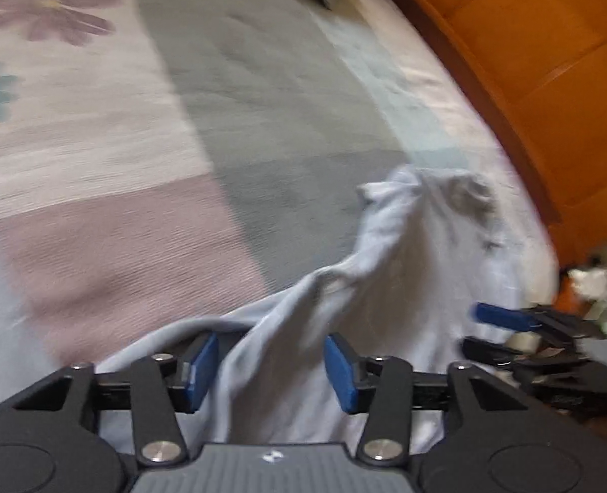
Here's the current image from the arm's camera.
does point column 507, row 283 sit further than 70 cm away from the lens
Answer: no
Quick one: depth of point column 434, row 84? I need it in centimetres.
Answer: Looking through the camera, point column 434, row 84 is about 60 cm away.
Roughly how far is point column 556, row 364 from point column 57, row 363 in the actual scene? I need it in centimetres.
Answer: A string stretched from point column 556, row 364 to point column 57, row 363 would measure 28 cm.
